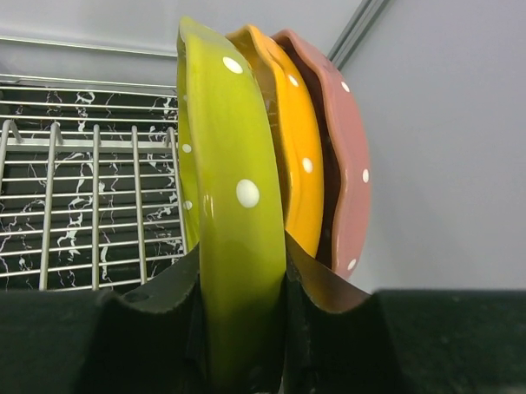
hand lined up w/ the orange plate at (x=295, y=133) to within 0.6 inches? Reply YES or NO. NO
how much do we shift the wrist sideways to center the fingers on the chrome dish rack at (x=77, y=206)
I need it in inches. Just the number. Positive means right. -9.2
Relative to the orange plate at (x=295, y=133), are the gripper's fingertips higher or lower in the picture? lower
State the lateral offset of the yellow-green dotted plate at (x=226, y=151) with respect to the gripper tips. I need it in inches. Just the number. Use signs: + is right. -0.2
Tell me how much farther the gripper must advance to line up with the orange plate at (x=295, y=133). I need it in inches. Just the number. 1.5
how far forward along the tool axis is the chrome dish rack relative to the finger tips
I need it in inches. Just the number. 7.8
